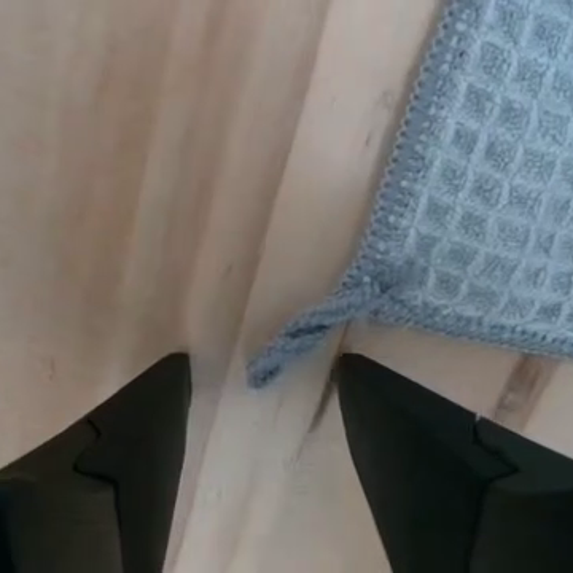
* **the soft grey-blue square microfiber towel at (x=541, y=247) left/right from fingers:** right 5.2 centimeters
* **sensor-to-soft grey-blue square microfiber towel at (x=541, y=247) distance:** 9.8 centimeters
